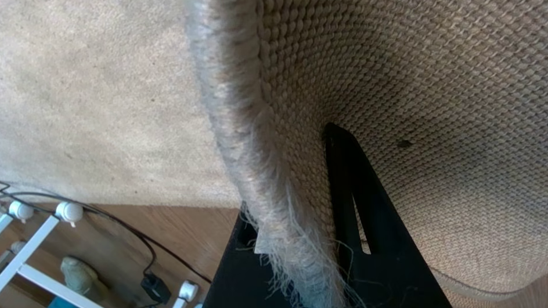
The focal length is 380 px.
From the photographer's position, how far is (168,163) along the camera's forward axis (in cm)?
51.6

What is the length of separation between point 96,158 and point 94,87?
0.564 feet

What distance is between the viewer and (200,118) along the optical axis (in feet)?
1.386

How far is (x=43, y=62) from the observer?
1.461ft

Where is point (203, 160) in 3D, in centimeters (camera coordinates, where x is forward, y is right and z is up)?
(48.1, -8.9, -0.8)

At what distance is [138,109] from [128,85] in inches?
1.35

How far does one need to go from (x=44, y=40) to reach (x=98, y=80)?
0.222ft

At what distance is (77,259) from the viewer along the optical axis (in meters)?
1.135

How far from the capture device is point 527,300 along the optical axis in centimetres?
43.1

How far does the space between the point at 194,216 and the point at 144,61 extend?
0.317 metres

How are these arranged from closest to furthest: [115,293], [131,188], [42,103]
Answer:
[42,103] < [131,188] < [115,293]

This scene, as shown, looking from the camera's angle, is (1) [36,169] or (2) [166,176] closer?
(2) [166,176]

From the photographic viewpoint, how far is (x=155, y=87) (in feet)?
1.338

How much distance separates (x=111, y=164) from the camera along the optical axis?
58.1cm

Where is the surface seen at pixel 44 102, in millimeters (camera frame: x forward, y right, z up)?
(512, -312, 70)

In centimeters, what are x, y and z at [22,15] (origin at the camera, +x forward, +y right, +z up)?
(39.6, -26.5, 14.6)

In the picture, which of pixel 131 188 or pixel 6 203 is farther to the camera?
pixel 6 203

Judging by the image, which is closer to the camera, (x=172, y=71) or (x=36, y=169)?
(x=172, y=71)

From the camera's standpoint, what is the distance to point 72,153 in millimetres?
597

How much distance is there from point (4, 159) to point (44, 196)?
0.357 ft

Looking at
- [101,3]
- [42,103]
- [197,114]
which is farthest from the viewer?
[42,103]

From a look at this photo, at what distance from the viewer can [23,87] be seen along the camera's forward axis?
50.3 centimetres

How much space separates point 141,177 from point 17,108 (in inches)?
8.06
